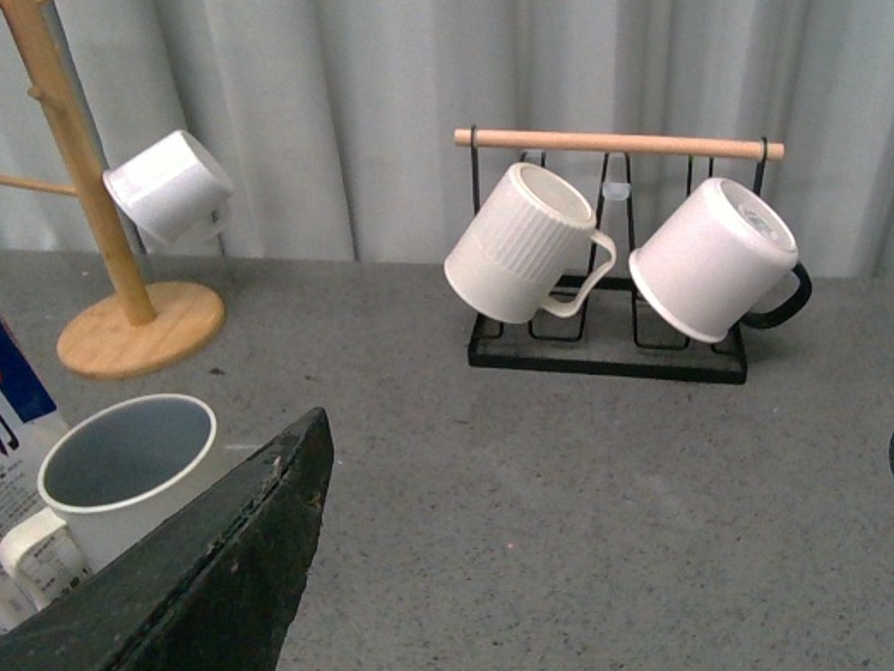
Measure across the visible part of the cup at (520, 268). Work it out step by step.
Actual size ≈ 11.3 cm
Endpoints: (485, 315), (578, 194)
Size in pixels = √((578 - 485)² + (315 - 194)²) = 153 px
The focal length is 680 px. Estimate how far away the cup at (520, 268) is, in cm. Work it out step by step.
Depth = focal length × actual size / size in pixels = 680 × 11.3 / 153 = 50.2 cm
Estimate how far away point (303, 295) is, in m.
0.649
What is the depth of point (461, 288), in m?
0.502
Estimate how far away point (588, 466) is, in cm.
46.1
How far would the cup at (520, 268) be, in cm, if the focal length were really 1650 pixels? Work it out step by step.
Depth = focal length × actual size / size in pixels = 1650 × 11.3 / 153 = 121.9 cm
